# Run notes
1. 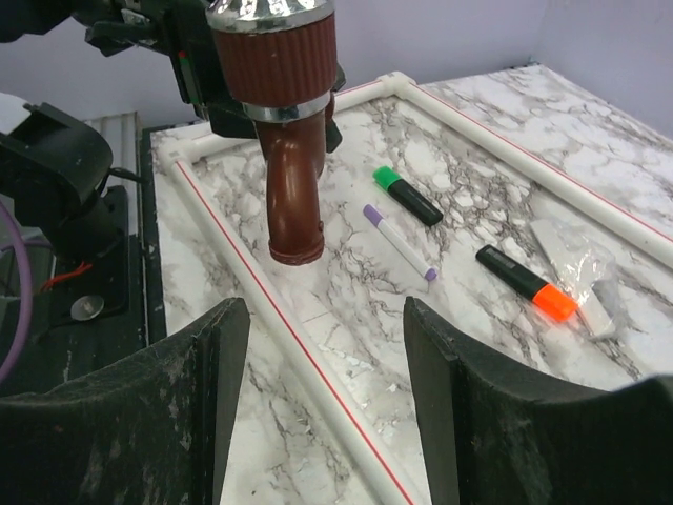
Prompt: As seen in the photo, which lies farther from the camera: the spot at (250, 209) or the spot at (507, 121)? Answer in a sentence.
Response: The spot at (507, 121) is more distant.

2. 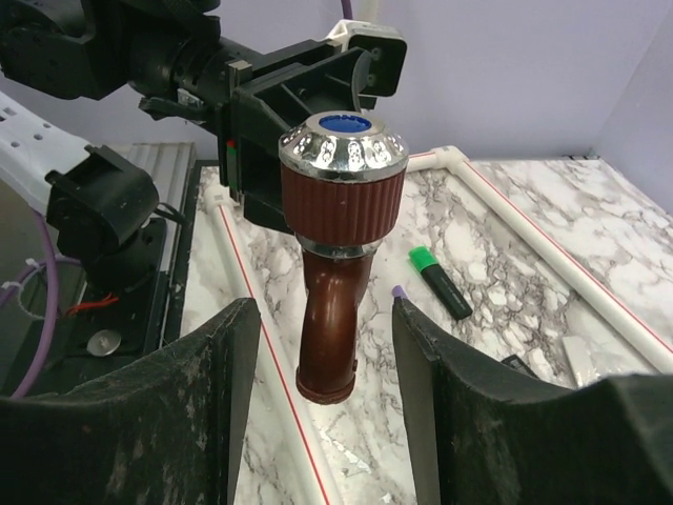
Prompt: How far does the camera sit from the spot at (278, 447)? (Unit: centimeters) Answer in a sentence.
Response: The camera is 35.0 centimetres from the spot at (278, 447).

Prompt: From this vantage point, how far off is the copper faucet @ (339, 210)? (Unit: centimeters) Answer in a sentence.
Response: It's about 11.3 centimetres away.

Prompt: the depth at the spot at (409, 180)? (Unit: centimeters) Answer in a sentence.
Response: Its depth is about 65.1 centimetres.

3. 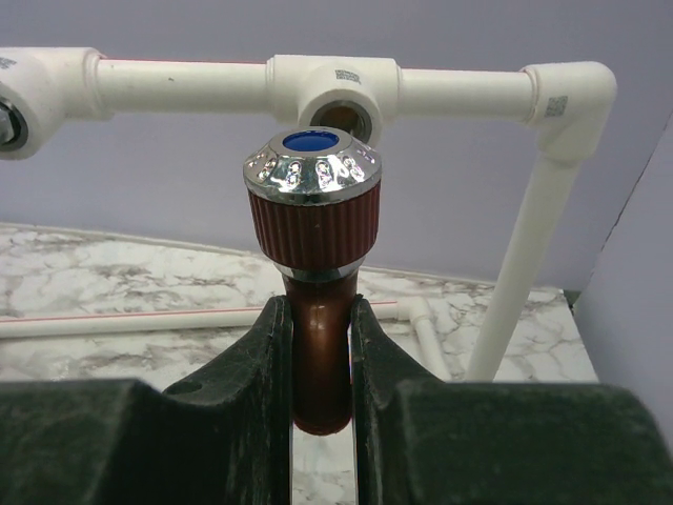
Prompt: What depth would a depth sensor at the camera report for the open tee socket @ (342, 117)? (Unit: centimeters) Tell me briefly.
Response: 18.4 centimetres, roughly.

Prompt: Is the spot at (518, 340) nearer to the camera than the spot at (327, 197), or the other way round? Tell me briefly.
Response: Should be the spot at (327, 197).

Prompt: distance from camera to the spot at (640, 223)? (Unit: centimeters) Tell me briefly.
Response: About 54.3 centimetres from the camera.

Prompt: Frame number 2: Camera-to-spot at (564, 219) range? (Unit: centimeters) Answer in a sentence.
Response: It's 60.9 centimetres away.

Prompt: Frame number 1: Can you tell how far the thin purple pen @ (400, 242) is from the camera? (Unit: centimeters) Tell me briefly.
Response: 44.8 centimetres.

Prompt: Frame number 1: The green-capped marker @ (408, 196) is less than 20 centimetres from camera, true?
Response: nope

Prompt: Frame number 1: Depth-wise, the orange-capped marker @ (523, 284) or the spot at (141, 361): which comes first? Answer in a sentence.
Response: It looks like the spot at (141, 361) is nearer.

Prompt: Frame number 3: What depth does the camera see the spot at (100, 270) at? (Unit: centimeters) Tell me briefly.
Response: 66.8 centimetres from the camera.

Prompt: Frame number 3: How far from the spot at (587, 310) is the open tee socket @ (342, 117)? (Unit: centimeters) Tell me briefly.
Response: Around 62.6 centimetres.

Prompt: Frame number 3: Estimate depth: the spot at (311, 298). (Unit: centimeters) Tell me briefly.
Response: About 12.2 centimetres from the camera.

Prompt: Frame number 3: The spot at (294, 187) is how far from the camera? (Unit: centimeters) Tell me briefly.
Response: Close to 9.9 centimetres.

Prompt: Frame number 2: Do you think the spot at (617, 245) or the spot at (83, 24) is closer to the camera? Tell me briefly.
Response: The spot at (83, 24).

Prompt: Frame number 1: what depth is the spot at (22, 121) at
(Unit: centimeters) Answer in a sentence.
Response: The camera is 33.6 centimetres from the spot at (22, 121).

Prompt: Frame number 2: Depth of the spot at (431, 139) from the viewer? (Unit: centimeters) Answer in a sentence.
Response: It's about 73.8 centimetres away.

